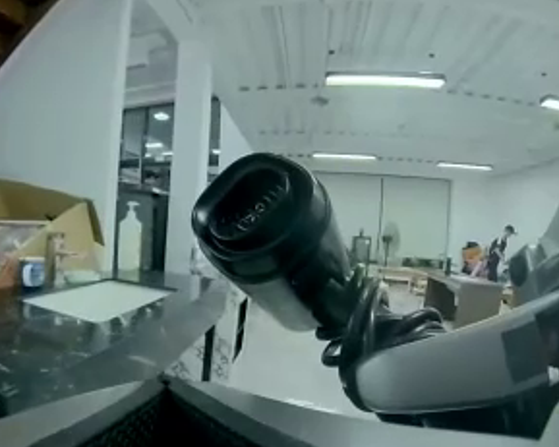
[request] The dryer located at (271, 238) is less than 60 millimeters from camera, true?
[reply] no
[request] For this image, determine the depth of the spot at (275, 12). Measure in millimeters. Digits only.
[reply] 2304
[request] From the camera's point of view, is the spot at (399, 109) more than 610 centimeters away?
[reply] no
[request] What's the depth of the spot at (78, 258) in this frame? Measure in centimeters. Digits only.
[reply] 85.8
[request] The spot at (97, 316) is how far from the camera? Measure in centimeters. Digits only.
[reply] 53.6
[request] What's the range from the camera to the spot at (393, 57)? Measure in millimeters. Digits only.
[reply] 2948
